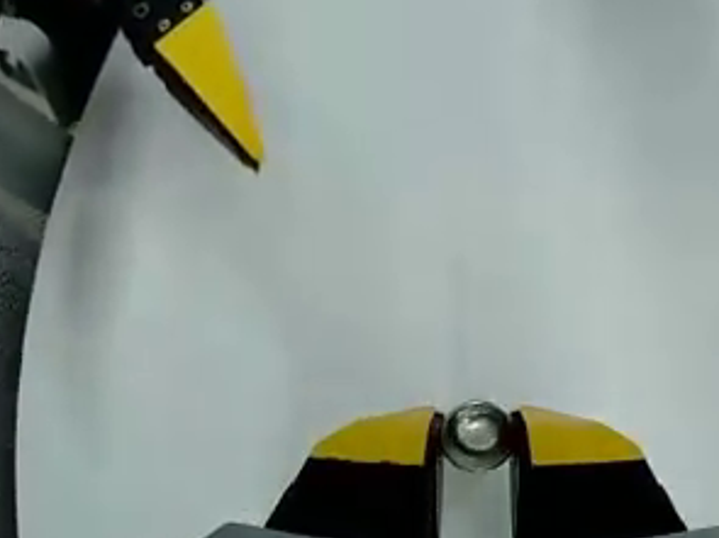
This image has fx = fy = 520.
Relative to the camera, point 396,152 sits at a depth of 8.5 inches.
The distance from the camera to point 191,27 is 5.1 inches.
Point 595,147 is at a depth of 8.1 inches.
